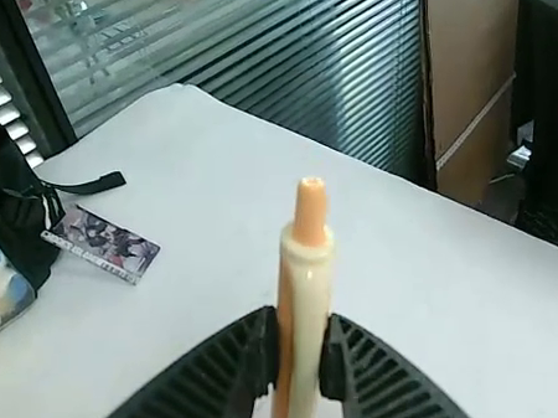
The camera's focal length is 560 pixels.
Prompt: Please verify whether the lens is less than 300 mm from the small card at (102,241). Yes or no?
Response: no

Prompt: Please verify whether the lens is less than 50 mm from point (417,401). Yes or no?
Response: no

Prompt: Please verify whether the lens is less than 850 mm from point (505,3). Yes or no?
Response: no

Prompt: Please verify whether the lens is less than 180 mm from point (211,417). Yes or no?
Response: yes

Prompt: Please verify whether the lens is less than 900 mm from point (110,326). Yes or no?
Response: yes

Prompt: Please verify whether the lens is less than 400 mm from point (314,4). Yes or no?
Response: no

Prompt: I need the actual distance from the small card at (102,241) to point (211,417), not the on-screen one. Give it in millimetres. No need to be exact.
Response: 484 mm

